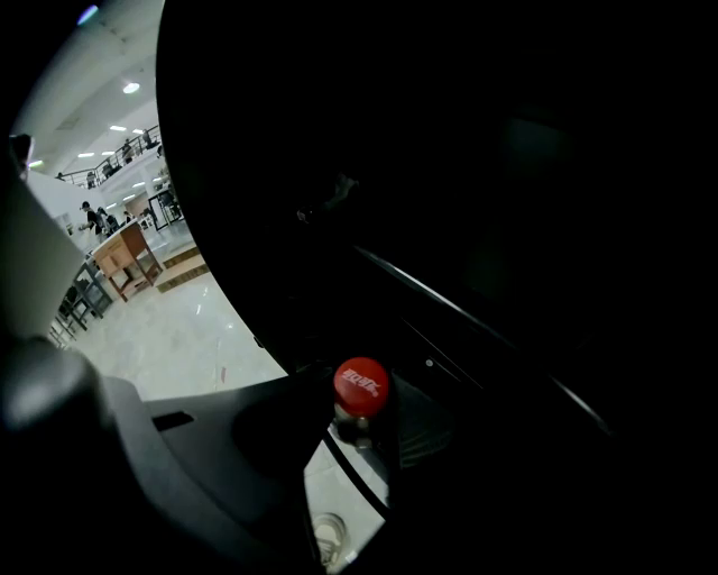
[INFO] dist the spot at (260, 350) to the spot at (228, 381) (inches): 8.8
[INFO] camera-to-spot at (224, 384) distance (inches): 24.0
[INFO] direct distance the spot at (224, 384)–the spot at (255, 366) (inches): 7.2
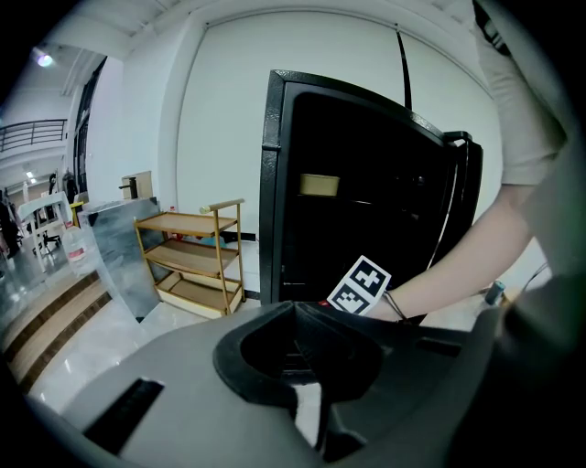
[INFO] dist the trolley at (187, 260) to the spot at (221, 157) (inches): 29.3
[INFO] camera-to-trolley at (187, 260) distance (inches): 29.1
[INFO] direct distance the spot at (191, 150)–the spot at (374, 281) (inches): 52.8
